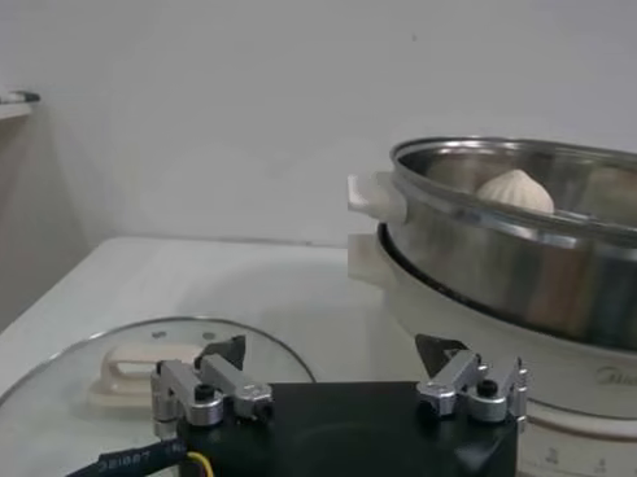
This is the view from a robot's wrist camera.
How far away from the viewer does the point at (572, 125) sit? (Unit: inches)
24.9
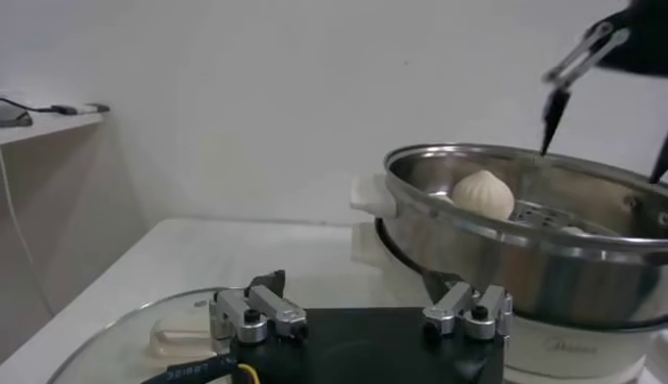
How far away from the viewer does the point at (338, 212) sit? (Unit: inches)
27.9
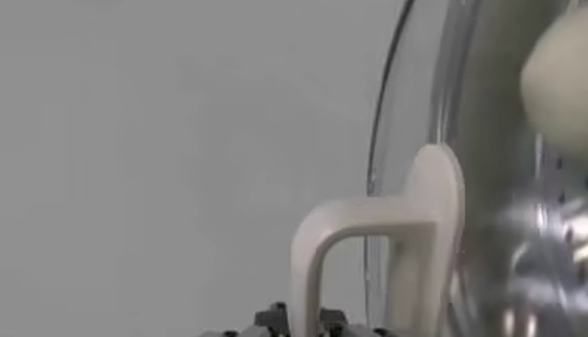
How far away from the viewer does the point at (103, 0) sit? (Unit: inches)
17.3
